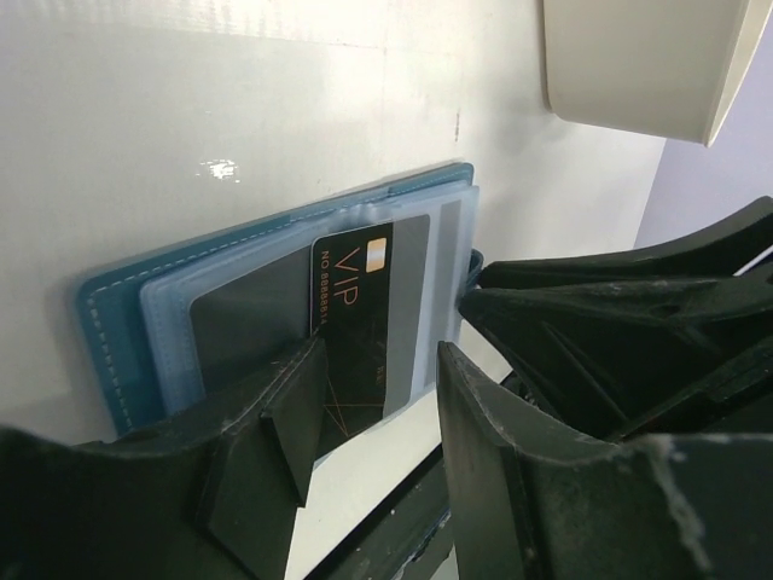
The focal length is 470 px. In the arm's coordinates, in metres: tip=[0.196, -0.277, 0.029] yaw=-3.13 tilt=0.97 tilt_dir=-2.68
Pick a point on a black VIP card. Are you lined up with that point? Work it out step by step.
Black VIP card: at (362, 301)
Spot straight below the gripper: (338, 327)
Offset right in the image ≈ 0.012 m
Offset up in the image ≈ 0.005 m
Image right, in the arm's axes = (cos(yaw), sin(yaw)) = (cos(-3.13), sin(-3.13)) = (-1.000, -0.012)
Image up, in the arm's axes = (-sin(yaw), cos(yaw)) = (0.012, -1.000)
Move = offset right × image right + offset up × image up = 0.012 × (-1.000, -0.012) + 0.005 × (0.012, -1.000) = (-0.012, -0.005) m
Goal = tip + move = (0.196, -0.277) + (-0.012, -0.005) = (0.184, -0.282) m
Distance to move = √((-0.012)² + (-0.005)²) = 0.013 m
Lined up (within 0.02 m)? 0.013 < 0.02, so yes
